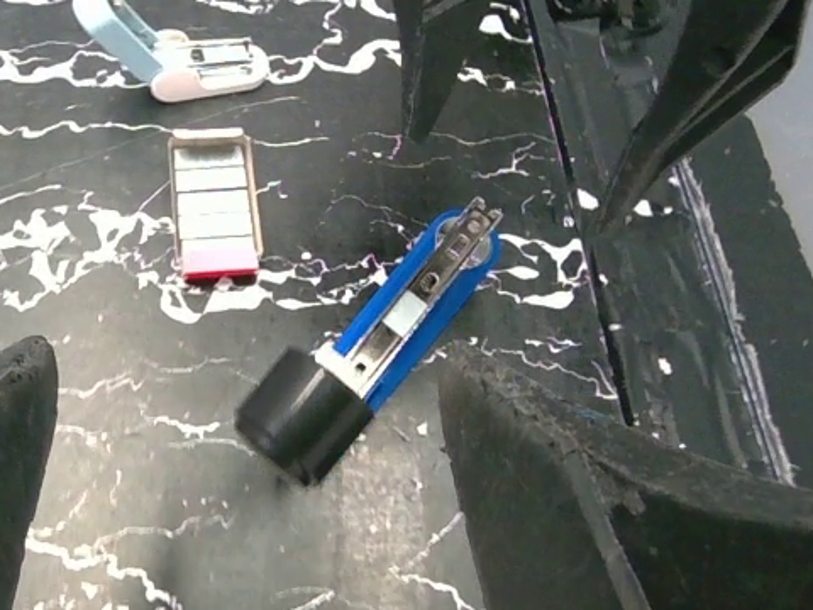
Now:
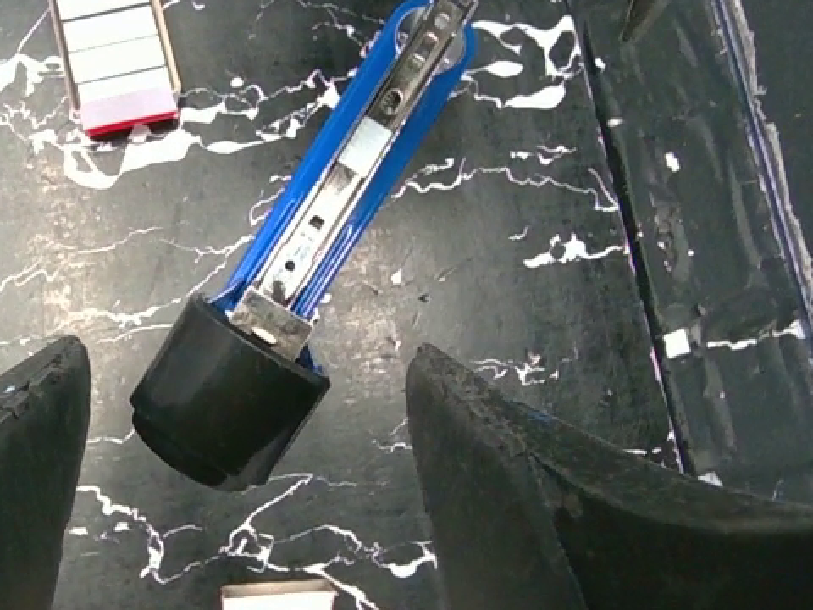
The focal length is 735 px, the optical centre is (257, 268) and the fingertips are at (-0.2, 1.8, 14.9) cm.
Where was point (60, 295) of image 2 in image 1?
[141, 402]
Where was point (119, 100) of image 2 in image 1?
[213, 255]
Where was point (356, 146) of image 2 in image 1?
[398, 312]
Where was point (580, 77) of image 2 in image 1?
[586, 287]
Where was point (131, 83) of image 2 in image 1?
[223, 244]
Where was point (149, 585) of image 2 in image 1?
out of view
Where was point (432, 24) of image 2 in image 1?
[465, 228]
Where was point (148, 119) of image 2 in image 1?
[233, 272]
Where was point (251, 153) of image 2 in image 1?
[311, 311]
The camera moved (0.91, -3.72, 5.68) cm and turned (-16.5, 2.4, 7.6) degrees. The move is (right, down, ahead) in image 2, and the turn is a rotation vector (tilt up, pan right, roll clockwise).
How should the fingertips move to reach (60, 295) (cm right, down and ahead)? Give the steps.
Match in image 1: (141, 402)
Lens distortion: small
With the camera's turn undone = (141, 402) rotated by (16.5, -2.4, -7.6) degrees = (116, 206)
Disparity in y = 206 − 295 = -89 px
Pixels from centre = 206 − 268 = -62 px
Depth = (focal length × move down − pixels from centre × move ahead) / disparity = (735 × (-3.72) − (-62) × 5.68) / (-89) = (-2734.2 − (-352.16)) / (-89) = -2382.04 / (-89) = 26.8 cm
Right of the camera = (x − centre x) × depth / focal length = (60 − 257) × 26.8 / 735 = -7.2 cm
Down from the camera = (y − centre y) × depth / focal length = (295 − 268) × 26.8 / 735 = 1.0 cm
Offset = (right, down, depth) − fingertips = (-7.2, 1.0, 26.8) − (-0.2, 1.8, 14.9) = (-7.0, -0.8, 11.9) cm
Would the fingertips close on that exact spot? no
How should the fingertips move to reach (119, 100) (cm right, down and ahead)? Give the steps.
Match in image 1: (213, 255)
Lens distortion: small
With the camera's turn undone = (213, 255) rotated by (16.5, -2.4, -7.6) degrees = (163, 45)
Disparity in y = 45 − 100 = -55 px
Pixels from centre = 45 − 268 = -223 px
Depth = (focal length × move down − pixels from centre × move ahead) / disparity = (735 × (-3.72) − (-223) × 5.68) / (-55) = (-2734.2 − (-1266.64)) / (-55) = -1467.56 / (-55) = 26.7 cm
Right of the camera = (x − centre x) × depth / focal length = (119 − 257) × 26.7 / 735 = -5.0 cm
Down from the camera = (y − centre y) × depth / focal length = (100 − 268) × 26.7 / 735 = -6.1 cm
Offset = (right, down, depth) − fingertips = (-5.0, -6.1, 26.7) − (-0.2, 1.8, 14.9) = (-4.8, -7.9, 11.8) cm
Would the fingertips close on that exact spot? no
